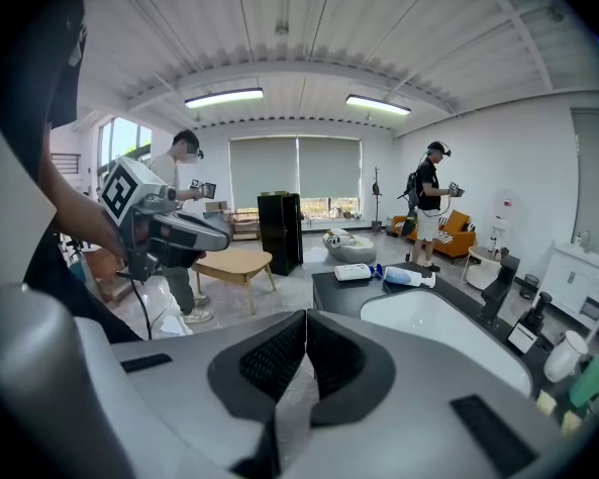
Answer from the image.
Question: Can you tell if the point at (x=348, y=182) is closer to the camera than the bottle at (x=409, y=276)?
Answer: No

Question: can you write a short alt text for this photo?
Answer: a wide-angle view past a gripper into a bright room where people are holding handheld devices.

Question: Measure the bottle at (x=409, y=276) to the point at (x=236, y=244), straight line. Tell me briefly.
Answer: Somewhere around 3.50 m.

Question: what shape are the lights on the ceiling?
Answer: they're long, thin rectangles.

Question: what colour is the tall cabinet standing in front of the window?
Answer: black

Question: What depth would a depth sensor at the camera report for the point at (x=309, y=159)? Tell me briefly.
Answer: The camera is 3.61 m from the point at (x=309, y=159).

